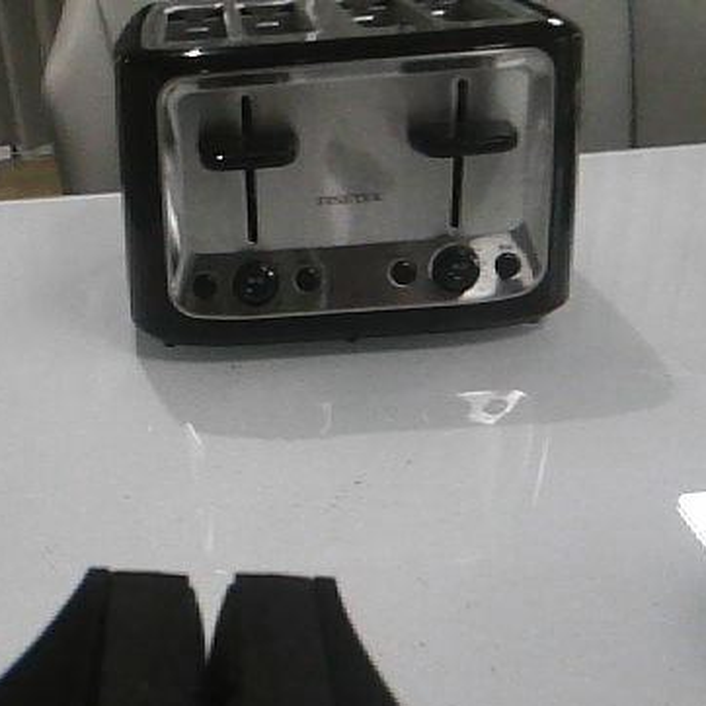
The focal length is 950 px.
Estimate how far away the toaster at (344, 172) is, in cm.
52.4
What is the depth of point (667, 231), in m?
0.706
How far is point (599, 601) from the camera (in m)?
0.371
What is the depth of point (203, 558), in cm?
41.1
